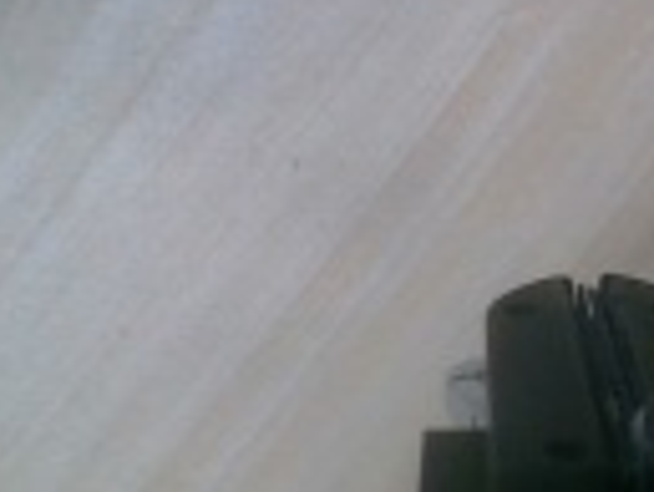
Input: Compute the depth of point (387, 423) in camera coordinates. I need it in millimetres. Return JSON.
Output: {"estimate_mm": 208}
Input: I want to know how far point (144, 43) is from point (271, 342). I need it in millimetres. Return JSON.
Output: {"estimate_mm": 59}
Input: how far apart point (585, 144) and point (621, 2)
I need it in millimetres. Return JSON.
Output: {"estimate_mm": 27}
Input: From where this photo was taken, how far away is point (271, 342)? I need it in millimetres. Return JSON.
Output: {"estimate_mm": 209}
